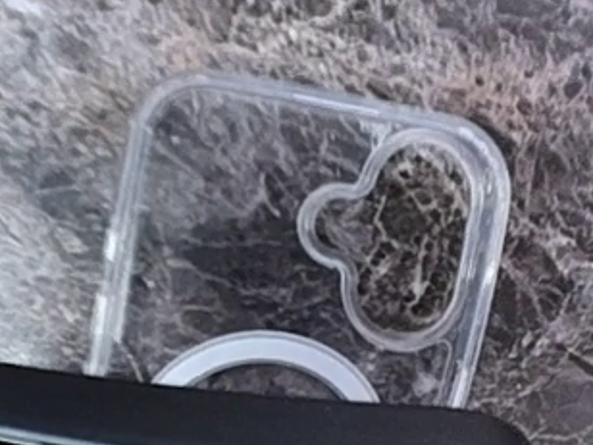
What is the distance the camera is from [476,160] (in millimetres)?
139

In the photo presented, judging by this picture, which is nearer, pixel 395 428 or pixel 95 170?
pixel 395 428

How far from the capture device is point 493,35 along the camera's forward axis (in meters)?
0.139

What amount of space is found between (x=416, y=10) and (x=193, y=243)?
6.9 centimetres

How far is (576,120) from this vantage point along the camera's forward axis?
0.142m

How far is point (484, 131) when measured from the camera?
0.139m

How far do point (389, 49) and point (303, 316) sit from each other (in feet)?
0.192

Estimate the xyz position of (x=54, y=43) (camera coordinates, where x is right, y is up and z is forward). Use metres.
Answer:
(-0.049, 0.037, 0.127)

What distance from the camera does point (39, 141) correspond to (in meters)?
0.127

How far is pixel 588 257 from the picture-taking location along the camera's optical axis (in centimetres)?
14.4

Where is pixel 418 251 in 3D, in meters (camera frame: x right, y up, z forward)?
(0.026, -0.006, 0.138)

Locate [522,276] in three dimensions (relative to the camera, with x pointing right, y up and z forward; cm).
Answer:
(5.1, -1.2, 14.2)

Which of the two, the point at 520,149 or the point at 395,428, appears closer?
the point at 395,428

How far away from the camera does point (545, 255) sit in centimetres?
14.2

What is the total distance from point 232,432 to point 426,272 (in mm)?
96

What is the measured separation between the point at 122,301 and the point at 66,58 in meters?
0.052

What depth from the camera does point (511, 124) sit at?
0.140m

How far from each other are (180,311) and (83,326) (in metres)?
0.020

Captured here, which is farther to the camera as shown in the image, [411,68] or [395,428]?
[411,68]

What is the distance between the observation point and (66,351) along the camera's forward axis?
13.0 cm

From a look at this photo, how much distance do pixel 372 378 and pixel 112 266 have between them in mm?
59
